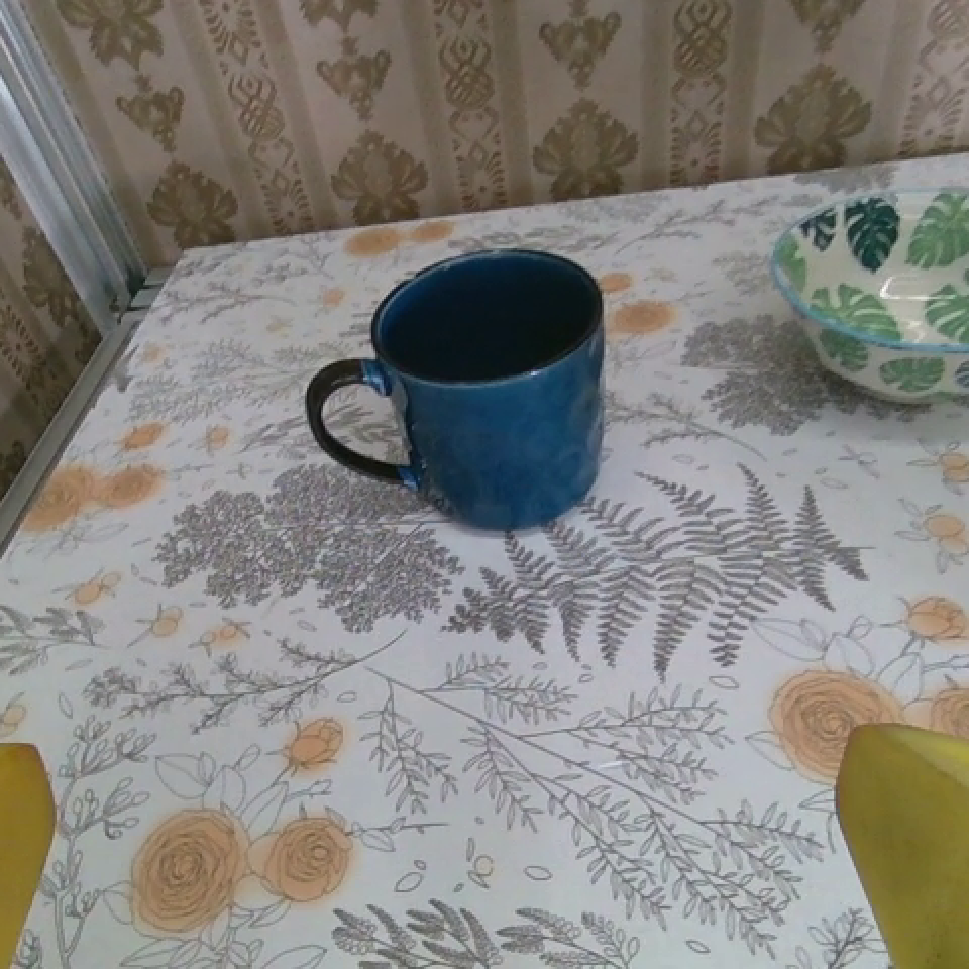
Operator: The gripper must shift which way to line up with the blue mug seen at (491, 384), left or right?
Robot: right
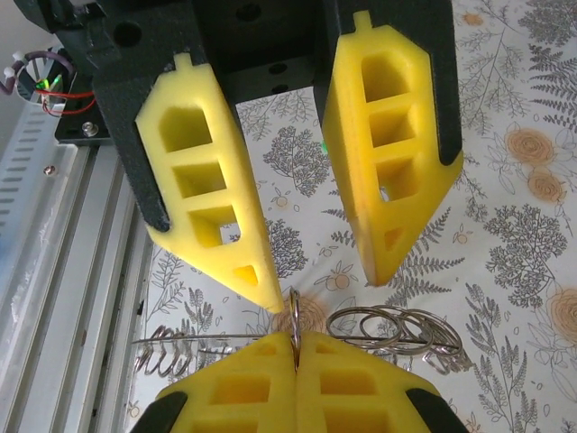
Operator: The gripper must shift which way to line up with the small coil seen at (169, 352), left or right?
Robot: left
